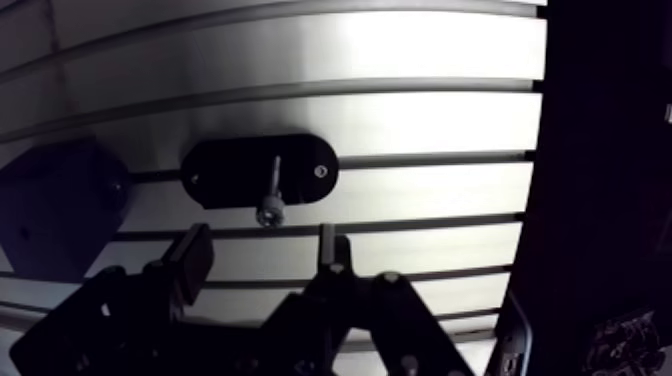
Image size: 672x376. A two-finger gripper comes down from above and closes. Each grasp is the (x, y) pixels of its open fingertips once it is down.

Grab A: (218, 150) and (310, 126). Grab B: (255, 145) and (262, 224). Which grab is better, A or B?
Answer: B

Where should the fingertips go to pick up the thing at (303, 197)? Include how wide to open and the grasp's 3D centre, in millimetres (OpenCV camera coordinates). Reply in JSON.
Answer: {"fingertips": [[231, 218], [233, 122]], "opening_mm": 70, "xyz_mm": [-65, -17, 244]}

